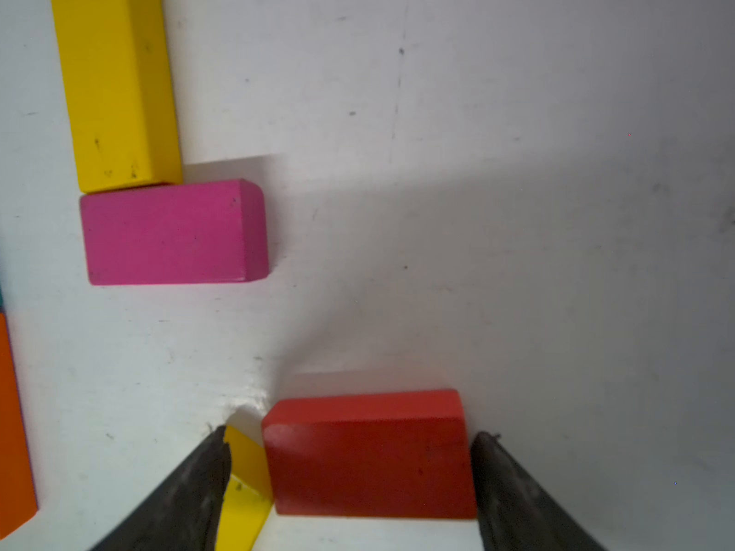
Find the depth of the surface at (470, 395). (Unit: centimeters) Maybe 10.1 cm.
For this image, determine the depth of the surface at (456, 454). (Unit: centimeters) The depth is 8.6 cm.
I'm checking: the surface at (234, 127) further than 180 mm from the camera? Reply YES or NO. NO
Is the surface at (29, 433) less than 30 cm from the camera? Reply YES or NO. YES
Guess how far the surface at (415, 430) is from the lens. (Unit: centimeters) 8.7 cm.
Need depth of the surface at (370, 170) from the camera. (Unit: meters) Close to 0.093 m.
